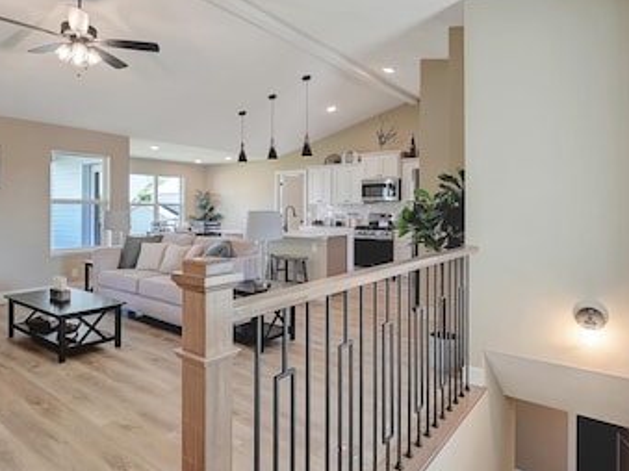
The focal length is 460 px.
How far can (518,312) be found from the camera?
3.13m

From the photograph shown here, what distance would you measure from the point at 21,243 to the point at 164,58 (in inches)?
130

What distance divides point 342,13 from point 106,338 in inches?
134

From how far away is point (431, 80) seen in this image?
194 inches

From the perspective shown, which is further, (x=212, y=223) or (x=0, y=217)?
(x=212, y=223)

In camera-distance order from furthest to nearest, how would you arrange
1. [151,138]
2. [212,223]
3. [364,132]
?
[212,223], [364,132], [151,138]

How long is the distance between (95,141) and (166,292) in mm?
3558

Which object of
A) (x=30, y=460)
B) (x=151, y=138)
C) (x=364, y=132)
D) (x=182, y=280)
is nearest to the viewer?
(x=182, y=280)

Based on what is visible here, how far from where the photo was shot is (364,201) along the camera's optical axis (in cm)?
834

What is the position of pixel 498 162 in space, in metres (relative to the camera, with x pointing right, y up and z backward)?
(1.18, 0.48, -3.10)

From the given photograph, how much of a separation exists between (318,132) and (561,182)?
20.5ft

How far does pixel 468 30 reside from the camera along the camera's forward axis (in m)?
3.13

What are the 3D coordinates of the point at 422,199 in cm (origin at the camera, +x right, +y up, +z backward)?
(79, 28, -354)

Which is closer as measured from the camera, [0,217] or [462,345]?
[462,345]

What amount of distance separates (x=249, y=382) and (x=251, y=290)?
107 centimetres

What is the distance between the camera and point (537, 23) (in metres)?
2.98

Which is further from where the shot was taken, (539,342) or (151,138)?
(151,138)

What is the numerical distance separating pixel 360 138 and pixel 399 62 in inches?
145

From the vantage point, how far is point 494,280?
3175 mm

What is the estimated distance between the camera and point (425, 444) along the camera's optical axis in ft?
7.93

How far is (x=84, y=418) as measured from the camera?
2628 mm

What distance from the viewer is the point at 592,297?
9.67 ft

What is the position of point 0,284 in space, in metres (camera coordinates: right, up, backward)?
(-4.14, -0.64, -5.78)
